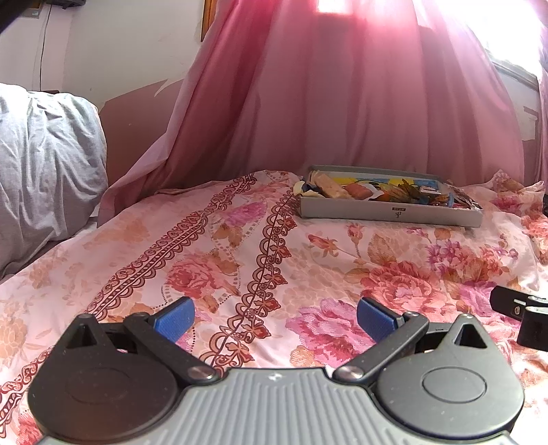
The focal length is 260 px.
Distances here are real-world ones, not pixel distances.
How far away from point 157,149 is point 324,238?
1.379 feet

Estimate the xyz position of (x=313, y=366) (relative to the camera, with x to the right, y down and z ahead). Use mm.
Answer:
(34, 119, 212)

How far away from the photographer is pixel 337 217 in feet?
1.35

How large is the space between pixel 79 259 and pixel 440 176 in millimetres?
935

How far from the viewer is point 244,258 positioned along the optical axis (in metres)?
0.37

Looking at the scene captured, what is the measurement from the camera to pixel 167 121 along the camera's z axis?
80.1 centimetres

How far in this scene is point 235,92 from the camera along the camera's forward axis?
2.015 ft

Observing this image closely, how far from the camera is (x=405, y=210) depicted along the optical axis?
377mm

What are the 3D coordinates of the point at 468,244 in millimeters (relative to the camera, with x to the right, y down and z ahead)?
(314, 12, 328)

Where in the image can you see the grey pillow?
(44, 171)

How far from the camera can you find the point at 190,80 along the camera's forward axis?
0.45m

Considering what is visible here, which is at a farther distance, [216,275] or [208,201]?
[208,201]

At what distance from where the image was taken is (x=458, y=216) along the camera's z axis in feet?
1.17

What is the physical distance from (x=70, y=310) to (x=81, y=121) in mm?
488

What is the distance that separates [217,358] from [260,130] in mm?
590

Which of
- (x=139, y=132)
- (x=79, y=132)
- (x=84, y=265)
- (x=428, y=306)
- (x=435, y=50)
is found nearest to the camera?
(x=428, y=306)

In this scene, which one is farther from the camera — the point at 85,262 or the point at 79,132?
the point at 79,132

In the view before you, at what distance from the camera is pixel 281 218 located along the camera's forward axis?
1.313ft
